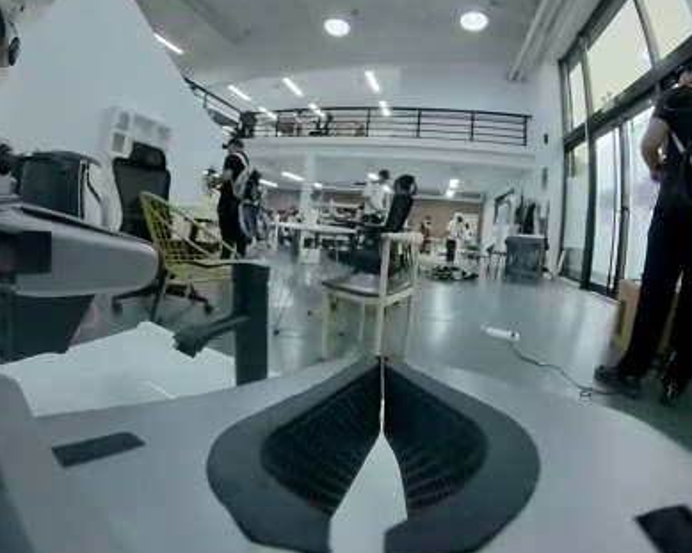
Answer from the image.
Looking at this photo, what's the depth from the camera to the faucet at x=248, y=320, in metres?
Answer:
It's roughly 0.31 m from the lens.
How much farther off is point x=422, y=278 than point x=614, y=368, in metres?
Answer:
About 2.68 m.
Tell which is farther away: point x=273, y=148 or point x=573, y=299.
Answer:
I'd go with point x=273, y=148.
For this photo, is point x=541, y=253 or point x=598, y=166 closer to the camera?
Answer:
point x=598, y=166
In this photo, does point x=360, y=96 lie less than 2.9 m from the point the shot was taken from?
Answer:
no
